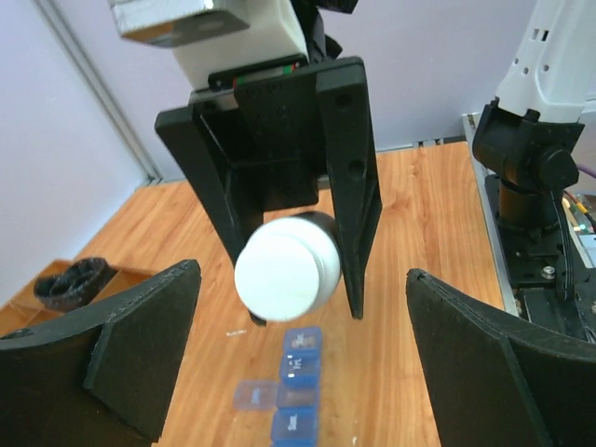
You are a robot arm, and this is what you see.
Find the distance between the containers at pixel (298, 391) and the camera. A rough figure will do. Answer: 34 cm
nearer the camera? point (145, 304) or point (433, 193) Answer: Point (145, 304)
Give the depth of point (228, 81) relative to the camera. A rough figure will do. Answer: 18 cm
